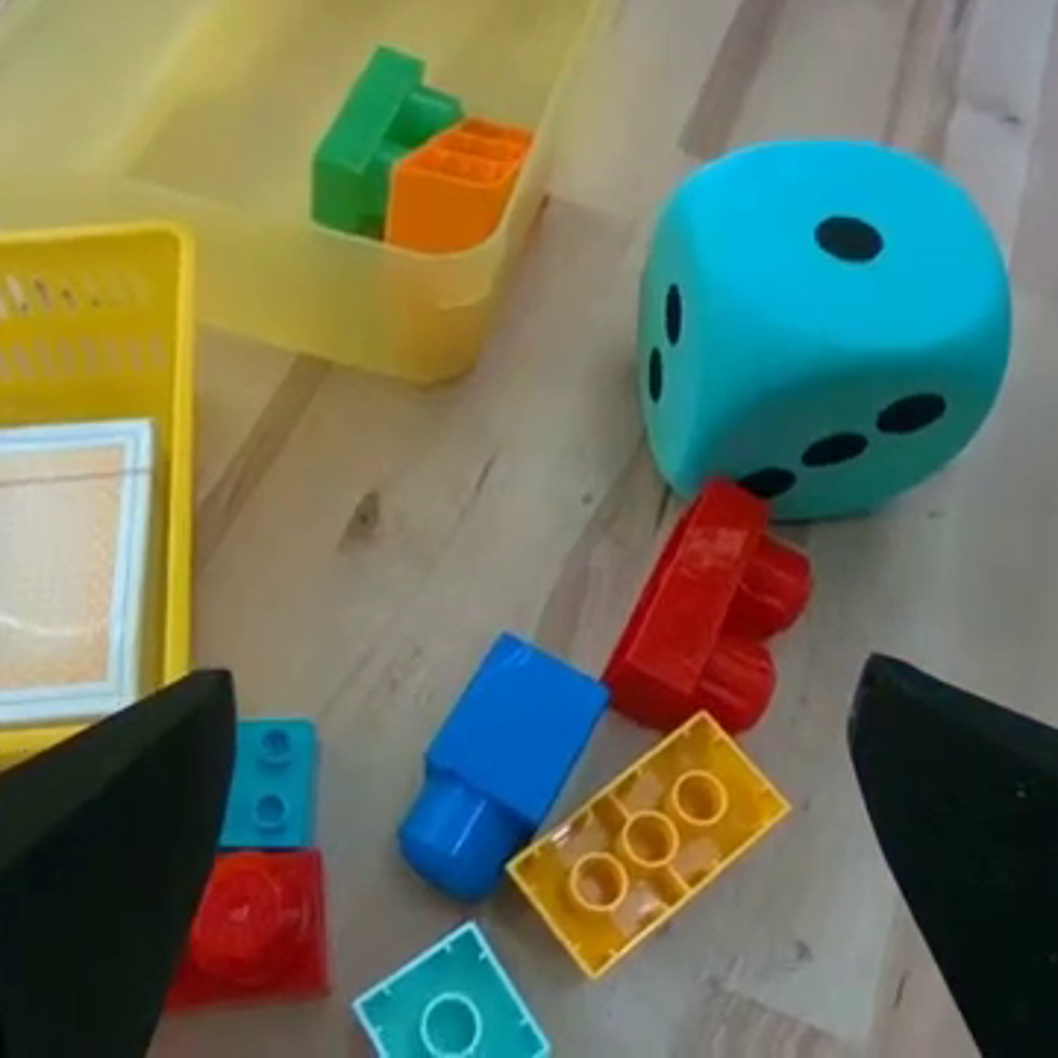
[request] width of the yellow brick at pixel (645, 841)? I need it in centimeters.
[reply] 3.1 cm
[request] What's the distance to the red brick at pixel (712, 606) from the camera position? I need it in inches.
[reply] 9.7 in
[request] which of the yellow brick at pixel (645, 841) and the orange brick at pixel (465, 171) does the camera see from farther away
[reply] the orange brick
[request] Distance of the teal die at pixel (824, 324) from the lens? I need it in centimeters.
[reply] 22.7 cm
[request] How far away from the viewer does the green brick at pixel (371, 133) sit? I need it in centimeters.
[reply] 32.6 cm
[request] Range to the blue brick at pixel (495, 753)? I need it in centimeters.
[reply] 22.6 cm
